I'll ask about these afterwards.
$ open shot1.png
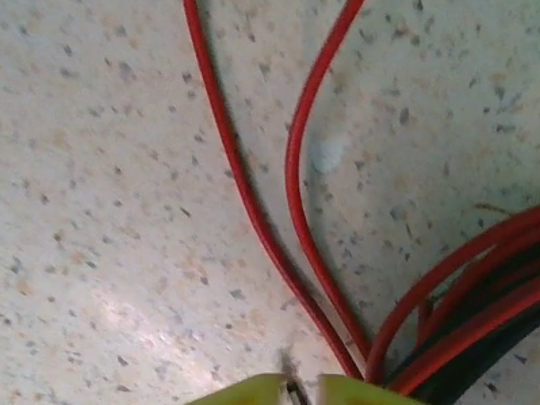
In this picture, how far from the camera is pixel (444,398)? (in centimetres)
11 cm

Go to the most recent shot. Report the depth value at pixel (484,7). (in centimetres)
11 cm

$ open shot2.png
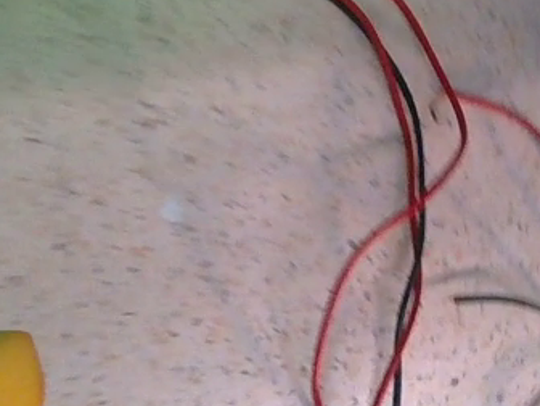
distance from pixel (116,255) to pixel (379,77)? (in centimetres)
12 cm

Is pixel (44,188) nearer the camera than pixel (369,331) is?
yes

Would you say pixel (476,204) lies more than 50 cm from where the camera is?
no

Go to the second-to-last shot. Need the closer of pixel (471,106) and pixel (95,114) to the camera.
pixel (471,106)

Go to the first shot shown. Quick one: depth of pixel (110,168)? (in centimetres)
14 cm

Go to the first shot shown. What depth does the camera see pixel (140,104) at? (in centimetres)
14 cm

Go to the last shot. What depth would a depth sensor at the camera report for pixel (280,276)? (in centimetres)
24 cm

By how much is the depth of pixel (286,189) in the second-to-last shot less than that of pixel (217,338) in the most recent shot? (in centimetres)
11 cm

